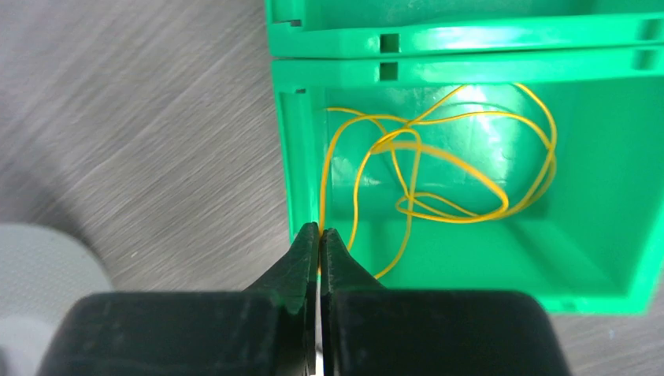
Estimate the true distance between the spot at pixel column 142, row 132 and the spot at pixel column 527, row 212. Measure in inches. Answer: About 10.4 inches
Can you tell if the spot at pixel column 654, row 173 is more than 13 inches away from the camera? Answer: No
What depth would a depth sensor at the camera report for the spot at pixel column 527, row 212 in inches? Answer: About 8.9 inches
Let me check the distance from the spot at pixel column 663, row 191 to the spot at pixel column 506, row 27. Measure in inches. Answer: About 3.8 inches
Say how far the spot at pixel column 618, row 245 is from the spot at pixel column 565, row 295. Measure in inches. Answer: About 1.3 inches
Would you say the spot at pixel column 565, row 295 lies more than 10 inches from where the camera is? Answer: No
